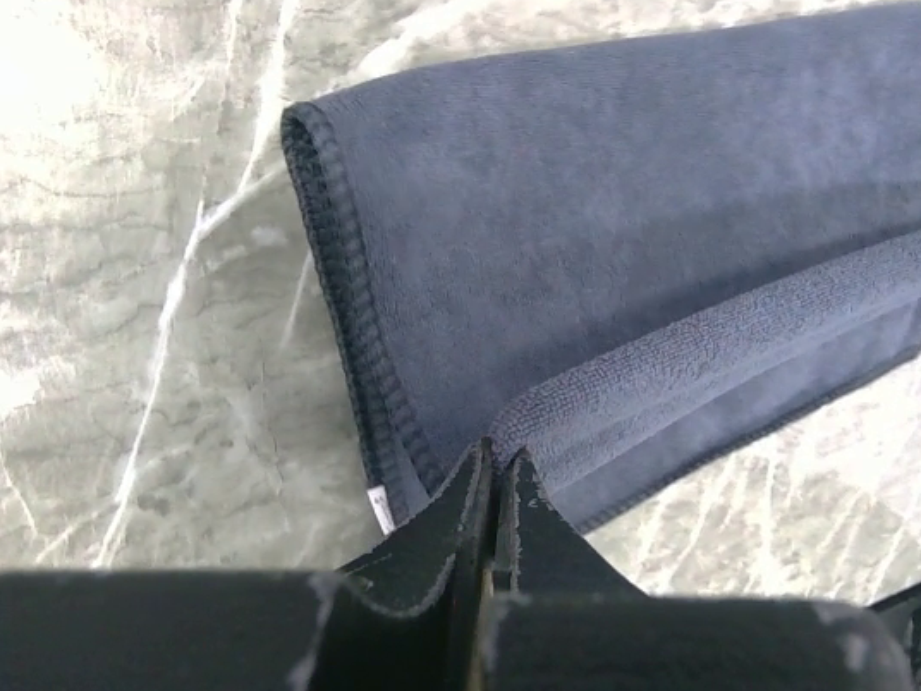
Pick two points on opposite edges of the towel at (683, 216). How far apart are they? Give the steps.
Actual size ≈ 16.5 cm
Edges: (638, 39), (741, 444)
Size in pixels = √((741 − 638)² + (444 − 39)²) = 418 px
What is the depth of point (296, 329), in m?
0.191
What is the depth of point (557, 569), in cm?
8.1
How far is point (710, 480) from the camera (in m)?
0.301
